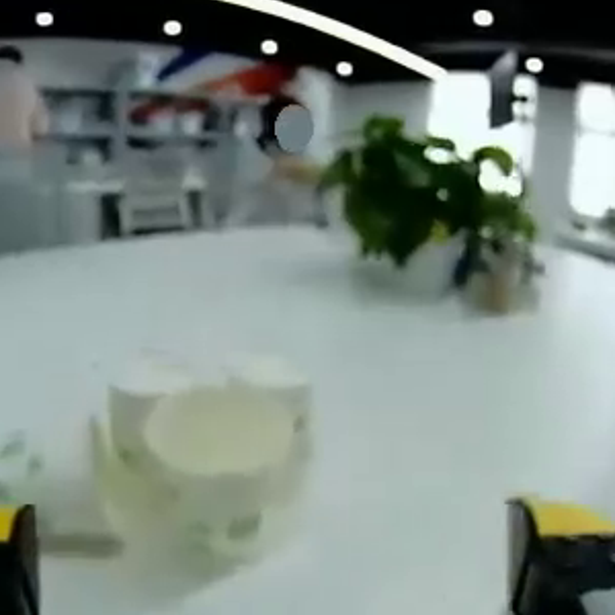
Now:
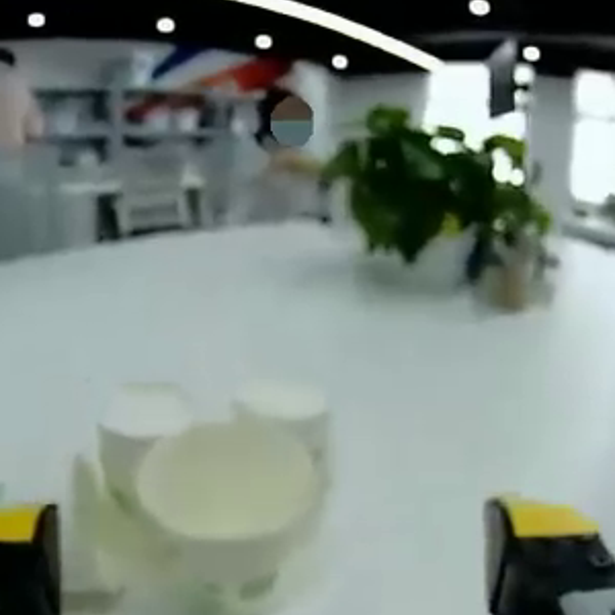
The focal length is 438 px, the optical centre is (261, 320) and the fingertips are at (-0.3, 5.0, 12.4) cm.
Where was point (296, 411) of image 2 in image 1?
[281, 381]
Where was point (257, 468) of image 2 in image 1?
[246, 423]
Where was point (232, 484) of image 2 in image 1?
[225, 434]
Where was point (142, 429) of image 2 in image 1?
[149, 388]
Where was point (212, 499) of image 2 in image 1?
[207, 443]
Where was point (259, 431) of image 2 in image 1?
[249, 396]
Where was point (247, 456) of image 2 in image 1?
[238, 415]
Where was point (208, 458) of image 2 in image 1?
[205, 415]
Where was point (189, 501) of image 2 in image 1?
[188, 448]
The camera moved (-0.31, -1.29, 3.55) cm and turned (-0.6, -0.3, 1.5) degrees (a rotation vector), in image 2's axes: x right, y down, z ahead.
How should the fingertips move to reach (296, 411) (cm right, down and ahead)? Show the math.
In image 1: (281, 381)
Lens distortion: small
With the camera's turn undone = (281, 381) rotated by (0.6, 0.3, -1.5) degrees = (285, 376)
Shift in y = 376 - 411 = -35 px
Pixels from centre = 376 - 320 = 56 px
Depth = (focal length * move down - pixels from centre * move ahead) / shift = (438 * (-1.29) - 56 * 3.55) / (-35) = (-565.02 - 198.8) / (-35) = -763.82 / (-35) = 21.8 cm
Right of the camera = (x - centre x) * depth / focal length = (296 - 261) * 21.8 / 438 = 1.7 cm
Down from the camera = (y - centre y) * depth / focal length = (411 - 320) * 21.8 / 438 = 4.5 cm
From the fingertips = (right, down, depth) - fingertips = (1.7, 4.5, 21.8) - (-0.3, 5.0, 12.4) = (2.0, -0.5, 9.4) cm
Would the fingertips close on that exact spot? no
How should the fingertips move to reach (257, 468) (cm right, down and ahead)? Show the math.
In image 1: (246, 423)
Lens distortion: too large to triangulate
Depth: about 17.7 cm
Right of the camera: about -0.2 cm
Down from the camera: about 6.2 cm
From the fingertips = (right, down, depth) - fingertips = (-0.2, 6.2, 17.7) - (-0.3, 5.0, 12.4) = (0.1, 1.2, 5.3) cm
Would the fingertips close on that exact spot? no
